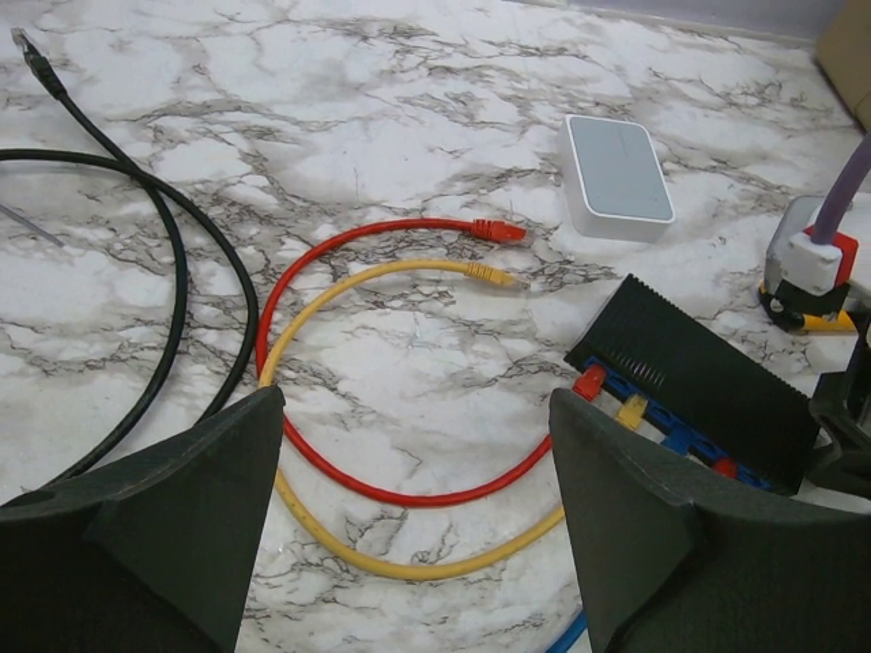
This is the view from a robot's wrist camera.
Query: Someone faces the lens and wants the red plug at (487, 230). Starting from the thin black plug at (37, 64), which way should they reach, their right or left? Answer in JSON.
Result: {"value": "left"}
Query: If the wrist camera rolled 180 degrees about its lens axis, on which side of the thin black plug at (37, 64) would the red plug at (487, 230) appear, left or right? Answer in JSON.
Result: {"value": "left"}
